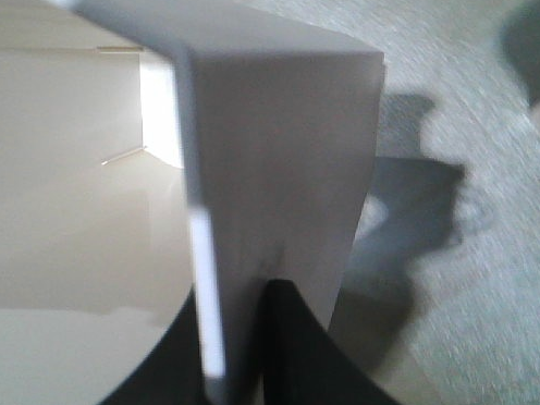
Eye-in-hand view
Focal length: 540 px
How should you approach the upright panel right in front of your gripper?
Move in slowly and grip it gently by its thin edge so that you don't knock it.
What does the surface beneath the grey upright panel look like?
It is a greyish, mottled surface with dark shadows falling across it.
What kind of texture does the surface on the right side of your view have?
Mottled and speckled
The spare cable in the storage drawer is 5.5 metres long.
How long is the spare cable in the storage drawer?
5.5 metres
Would you say the point near (273, 125) is behind point (119, 28), depth-wise, from the camera's view?
Yep.
Not the pixel distance, the real one: how far is point (499, 176) from the point near (273, 125)? Answer in m.
Around 0.622 m.
